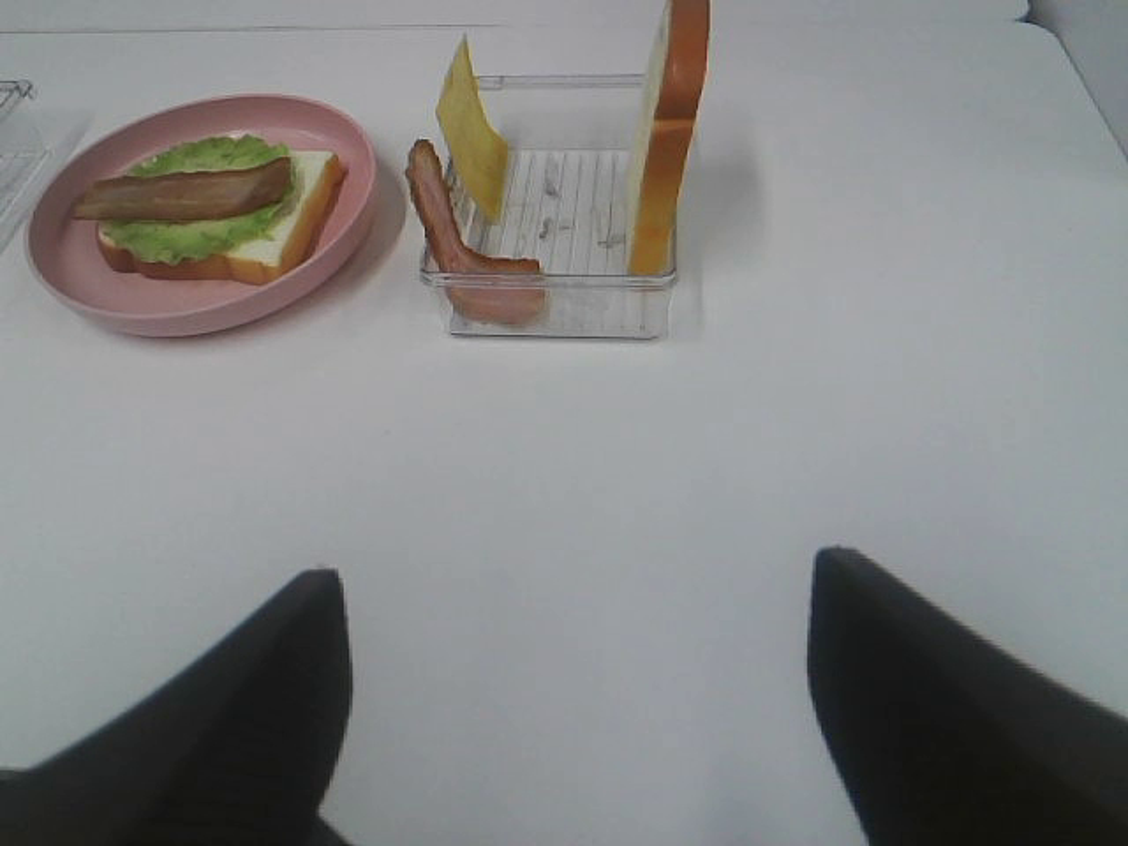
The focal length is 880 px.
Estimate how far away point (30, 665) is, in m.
0.374
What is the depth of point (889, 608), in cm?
9.8
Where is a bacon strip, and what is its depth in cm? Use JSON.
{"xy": [201, 194], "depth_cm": 52.7}
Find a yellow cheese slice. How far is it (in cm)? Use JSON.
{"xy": [480, 150], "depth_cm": 53.8}
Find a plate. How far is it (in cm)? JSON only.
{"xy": [134, 304], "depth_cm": 50.5}
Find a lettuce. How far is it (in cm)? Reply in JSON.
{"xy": [198, 238], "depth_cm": 50.7}
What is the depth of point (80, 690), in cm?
36.6
